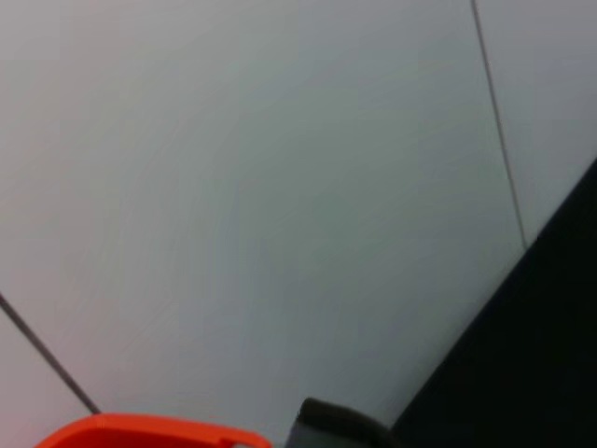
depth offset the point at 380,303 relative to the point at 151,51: 7.1 inches.
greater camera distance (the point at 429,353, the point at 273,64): The point at 429,353.
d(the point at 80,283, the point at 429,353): 14.5 inches.
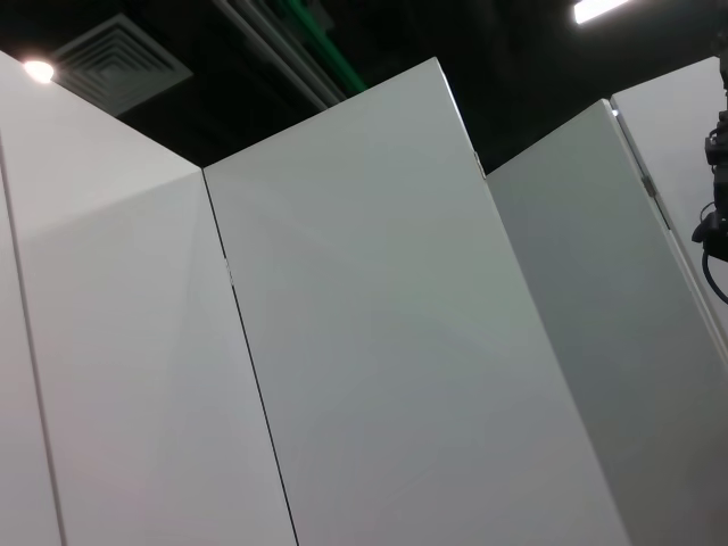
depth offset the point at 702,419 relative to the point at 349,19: -103.8 inches.
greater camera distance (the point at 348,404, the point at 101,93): The point at 101,93.
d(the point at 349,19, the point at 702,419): 124.6 inches.
